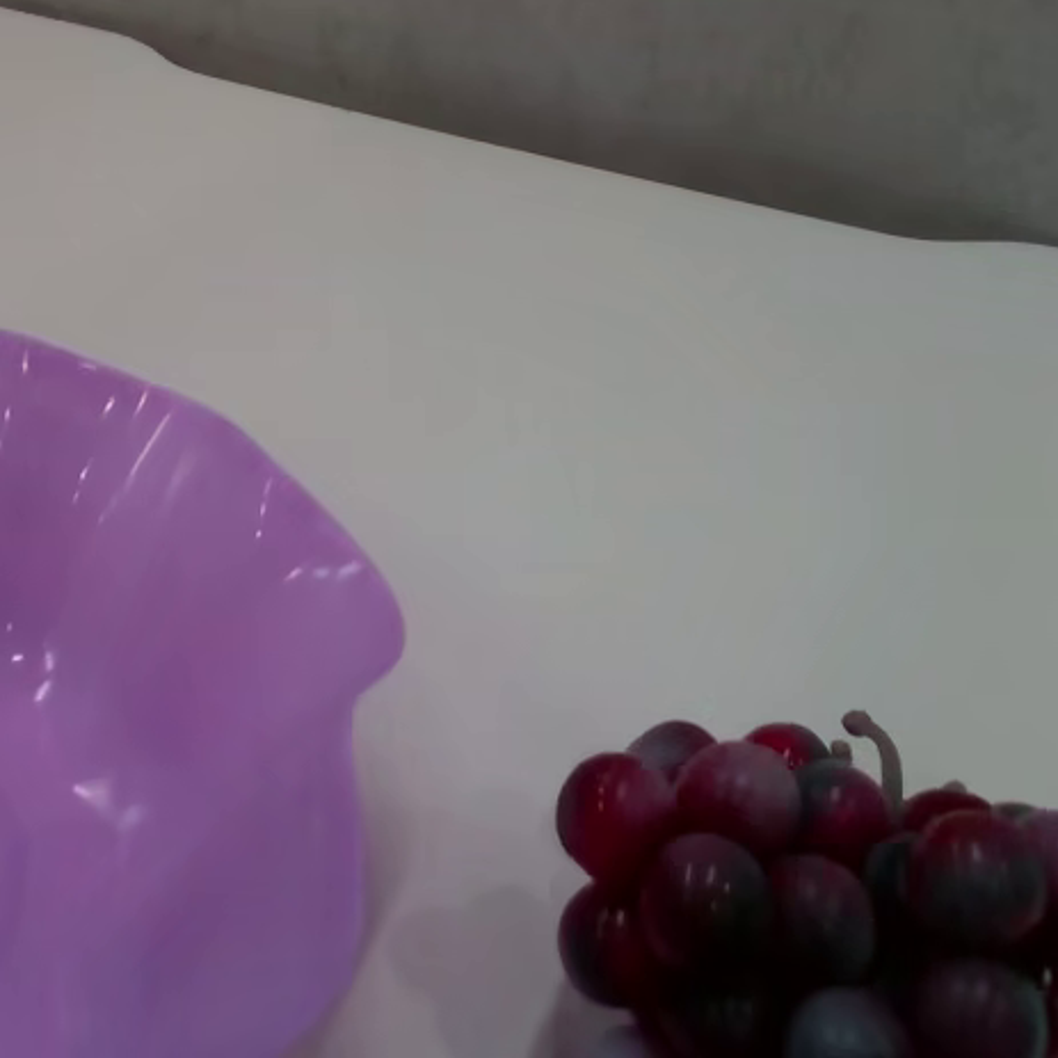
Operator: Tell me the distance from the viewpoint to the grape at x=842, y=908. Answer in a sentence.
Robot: Seen from the camera, the grape at x=842, y=908 lies at a depth of 19.9 cm.
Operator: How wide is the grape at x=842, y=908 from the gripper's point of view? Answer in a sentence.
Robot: A grasp on the grape at x=842, y=908 requires a jaw opening of about 1.4 cm.
